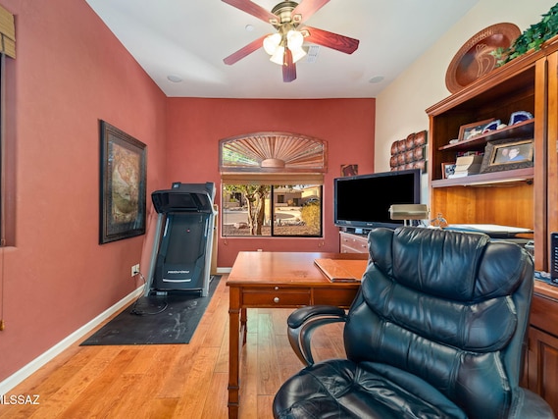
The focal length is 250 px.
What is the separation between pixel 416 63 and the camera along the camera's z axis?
10.4 feet

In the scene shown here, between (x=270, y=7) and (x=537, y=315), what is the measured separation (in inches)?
113

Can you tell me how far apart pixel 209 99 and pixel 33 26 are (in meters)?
2.56

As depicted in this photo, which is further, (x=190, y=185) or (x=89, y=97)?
(x=190, y=185)

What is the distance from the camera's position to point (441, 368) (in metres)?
1.04

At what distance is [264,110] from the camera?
421 cm

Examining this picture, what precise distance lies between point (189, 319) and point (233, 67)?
10.1ft

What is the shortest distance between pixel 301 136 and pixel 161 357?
3604 mm

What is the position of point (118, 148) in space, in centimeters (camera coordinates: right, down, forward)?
(-182, -68, 271)

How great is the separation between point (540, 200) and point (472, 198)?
809 millimetres

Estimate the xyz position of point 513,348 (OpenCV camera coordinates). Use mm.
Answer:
(821, 491, 920)

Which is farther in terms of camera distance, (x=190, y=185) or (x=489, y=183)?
(x=190, y=185)

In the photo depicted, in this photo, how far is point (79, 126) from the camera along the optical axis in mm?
2158

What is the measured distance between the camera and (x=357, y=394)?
41.0 inches

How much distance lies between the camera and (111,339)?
2173 mm

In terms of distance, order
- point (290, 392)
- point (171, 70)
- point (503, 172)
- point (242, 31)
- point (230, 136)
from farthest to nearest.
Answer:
1. point (230, 136)
2. point (171, 70)
3. point (242, 31)
4. point (503, 172)
5. point (290, 392)

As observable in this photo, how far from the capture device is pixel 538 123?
1.38 metres

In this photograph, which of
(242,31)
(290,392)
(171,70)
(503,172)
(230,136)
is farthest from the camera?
(230,136)

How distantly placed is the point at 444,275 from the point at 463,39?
2587 millimetres

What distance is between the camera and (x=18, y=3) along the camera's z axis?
1.60m

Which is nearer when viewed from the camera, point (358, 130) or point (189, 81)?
point (189, 81)

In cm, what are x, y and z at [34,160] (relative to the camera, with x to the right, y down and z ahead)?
(-177, -35, 171)

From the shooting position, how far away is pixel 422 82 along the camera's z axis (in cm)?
310
